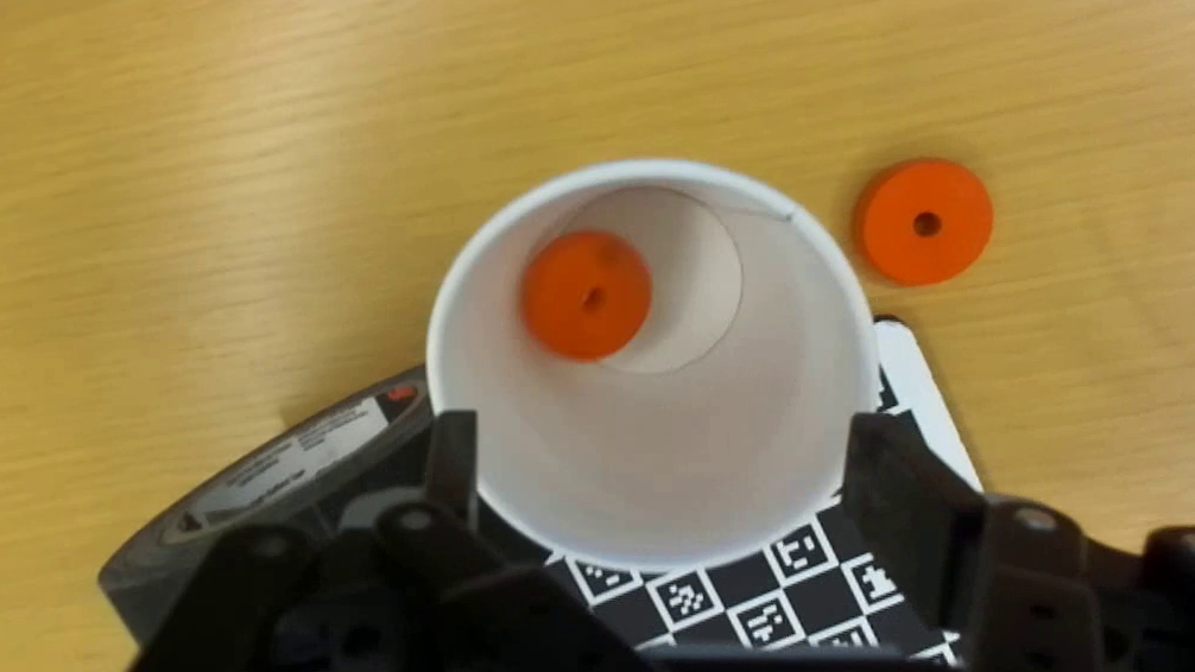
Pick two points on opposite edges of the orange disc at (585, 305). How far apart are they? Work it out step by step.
Real size ~ 3.8 cm
Endpoints: (585, 230), (585, 361)
Apparent size = 361 - 230 = 131 px
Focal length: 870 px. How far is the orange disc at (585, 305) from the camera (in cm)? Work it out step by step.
Depth = focal length * real size / apparent size = 870 * 3.8 / 131 = 25.2 cm
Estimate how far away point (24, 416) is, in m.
0.326
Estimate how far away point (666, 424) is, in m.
0.245
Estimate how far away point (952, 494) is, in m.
0.129
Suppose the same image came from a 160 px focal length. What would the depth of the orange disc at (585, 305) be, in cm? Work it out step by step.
Depth = focal length * real size / apparent size = 160 * 3.8 / 131 = 4.6 cm
